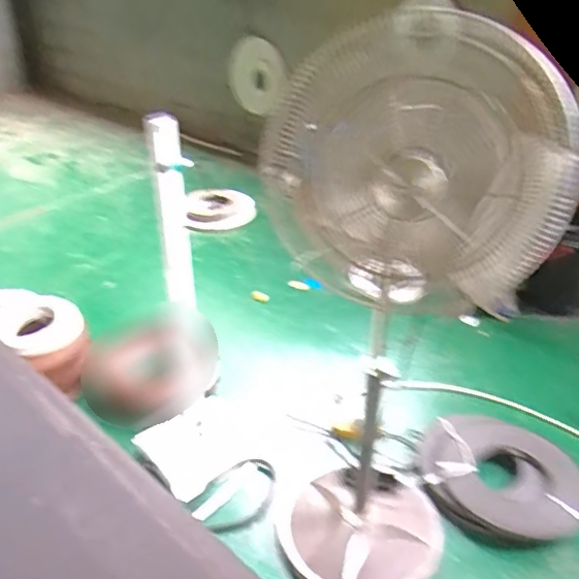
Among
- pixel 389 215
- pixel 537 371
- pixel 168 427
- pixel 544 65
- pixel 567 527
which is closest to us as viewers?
pixel 544 65

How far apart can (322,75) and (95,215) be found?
2.12m

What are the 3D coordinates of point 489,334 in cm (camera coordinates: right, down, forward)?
(79.0, 17.9, 235.6)

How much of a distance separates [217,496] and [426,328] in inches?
45.10

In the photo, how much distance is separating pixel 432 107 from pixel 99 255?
2.16 m

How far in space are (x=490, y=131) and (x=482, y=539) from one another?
3.799 feet

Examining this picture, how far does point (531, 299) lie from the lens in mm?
2391

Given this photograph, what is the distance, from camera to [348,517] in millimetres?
1531

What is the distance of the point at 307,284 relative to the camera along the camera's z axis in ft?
8.25

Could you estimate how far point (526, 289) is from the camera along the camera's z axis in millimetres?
2407

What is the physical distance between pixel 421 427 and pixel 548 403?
19.17 inches

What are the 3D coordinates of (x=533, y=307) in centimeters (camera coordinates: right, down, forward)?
(97.2, 7.0, 238.7)

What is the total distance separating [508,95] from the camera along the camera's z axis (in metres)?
0.92

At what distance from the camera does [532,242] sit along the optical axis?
97.1 cm

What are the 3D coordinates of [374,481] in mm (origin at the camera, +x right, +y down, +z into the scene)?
(225, 512, 1582)

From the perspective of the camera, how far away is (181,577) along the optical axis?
0.55m

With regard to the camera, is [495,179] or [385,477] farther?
[385,477]

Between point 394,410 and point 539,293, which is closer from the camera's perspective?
point 394,410

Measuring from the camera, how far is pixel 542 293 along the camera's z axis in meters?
2.38

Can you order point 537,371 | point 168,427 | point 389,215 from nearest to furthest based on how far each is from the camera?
point 389,215
point 168,427
point 537,371

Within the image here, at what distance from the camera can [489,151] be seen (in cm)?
96.8

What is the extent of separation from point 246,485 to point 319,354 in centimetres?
73.0

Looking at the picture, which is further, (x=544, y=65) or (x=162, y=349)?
(x=162, y=349)
